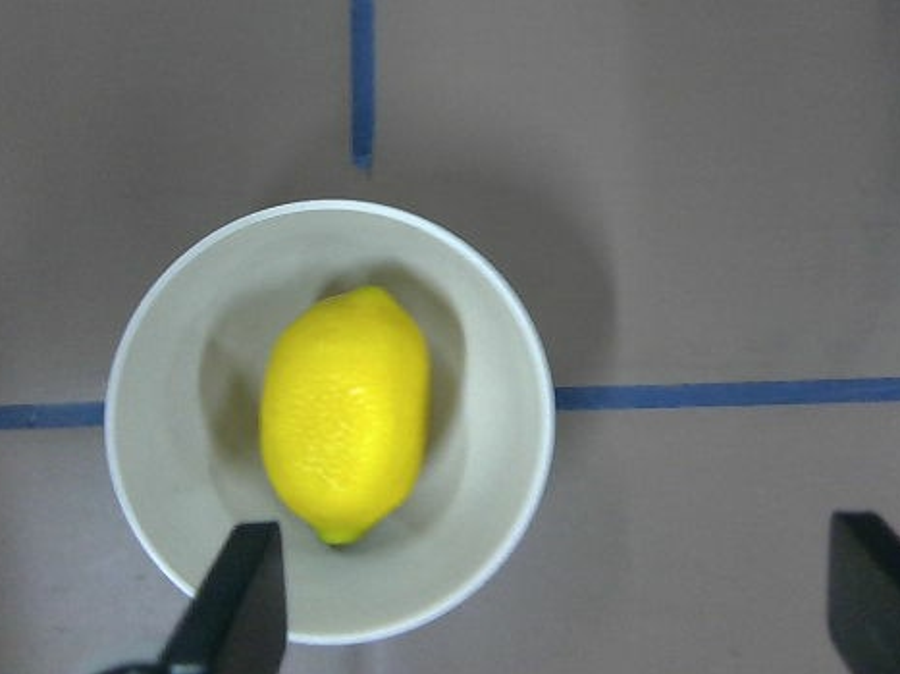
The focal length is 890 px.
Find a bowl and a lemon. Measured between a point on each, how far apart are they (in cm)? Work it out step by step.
Bowl: at (185, 468), depth: about 32.7 cm
Lemon: at (345, 395), depth: about 31.2 cm
Difference in the image plane: about 6.8 cm
Depth difference = 32.7 - 31.2 = 1.5 cm
Distance = sqrt(difference in the image plane^2 + depth difference^2) = sqrt(6.8^2 + 1.5^2) = 7.0 cm
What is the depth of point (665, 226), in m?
0.370
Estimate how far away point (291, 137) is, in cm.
36.9
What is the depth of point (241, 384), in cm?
36.0
